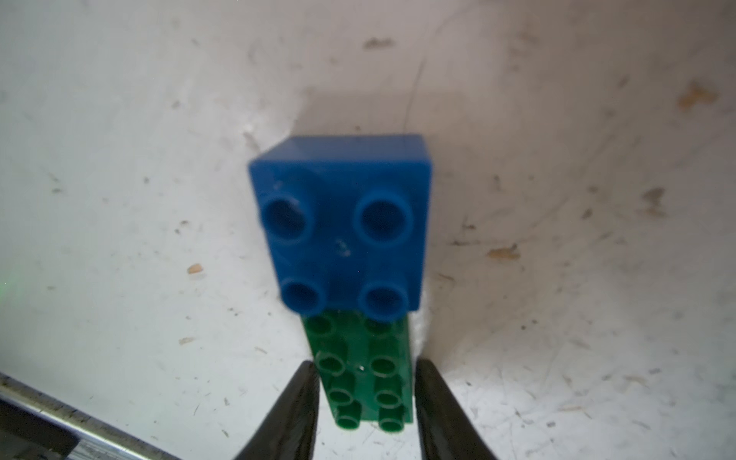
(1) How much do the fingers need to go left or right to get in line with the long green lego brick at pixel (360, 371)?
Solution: 0.2 cm left.
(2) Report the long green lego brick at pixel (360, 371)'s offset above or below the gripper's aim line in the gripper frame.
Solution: 1.4 cm up.
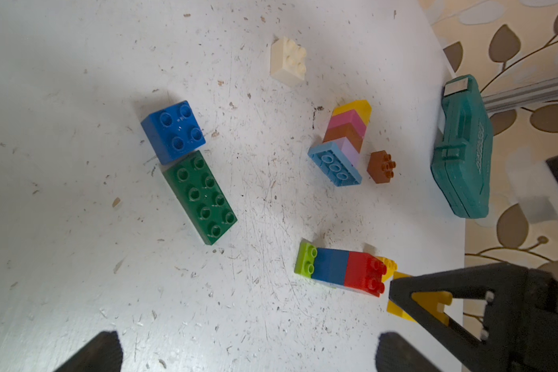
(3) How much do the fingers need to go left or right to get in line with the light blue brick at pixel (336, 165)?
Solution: 9.7 cm right.
